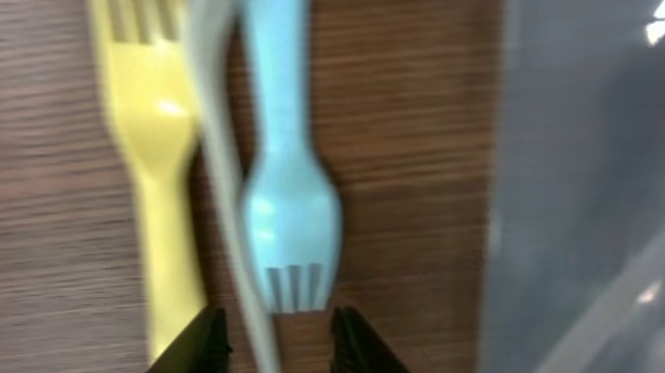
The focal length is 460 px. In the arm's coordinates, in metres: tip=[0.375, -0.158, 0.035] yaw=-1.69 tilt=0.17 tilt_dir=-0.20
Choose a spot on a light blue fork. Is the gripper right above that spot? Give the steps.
Light blue fork: at (291, 201)
Where the gripper would land: (279, 246)
Gap right in the picture ≈ 0.002 m
Gap up in the picture ≈ 0.013 m
Picture right, in the arm's axes = (cos(yaw), sin(yaw)) = (cos(-1.69), sin(-1.69)) = (-0.119, -0.993)
Picture up, in the arm's axes = (-sin(yaw), cos(yaw)) = (0.993, -0.119)
Move = gap right × picture right + gap up × picture up = 0.002 × (-0.119, -0.993) + 0.013 × (0.993, -0.119) = (0.013, -0.004) m
Target = tip + move = (0.375, -0.158) + (0.013, -0.004) = (0.388, -0.162) m
Distance to move = √(0.013² + (-0.004)²) = 0.014 m
Lined up (within 0.02 m)? 0.014 < 0.02, so yes
